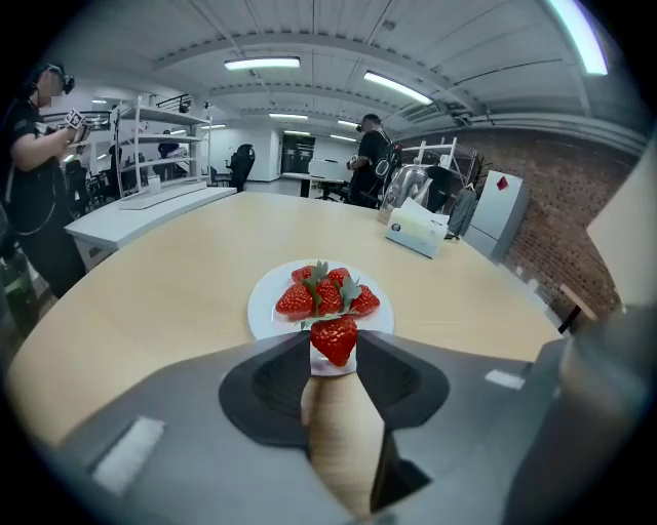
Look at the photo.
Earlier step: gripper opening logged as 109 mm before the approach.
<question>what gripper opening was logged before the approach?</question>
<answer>The logged gripper opening was 109 mm.</answer>
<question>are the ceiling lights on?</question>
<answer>Yes, they're lit</answer>
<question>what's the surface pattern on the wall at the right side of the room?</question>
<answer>Exposed brick pattern</answer>
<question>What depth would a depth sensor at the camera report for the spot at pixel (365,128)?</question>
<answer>Roughly 1281 mm</answer>
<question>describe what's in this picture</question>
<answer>A gripper is at a light wood table with a white plate of red strawberries and a tissue box, in a workshop-like room with people and shelving in the background.</answer>
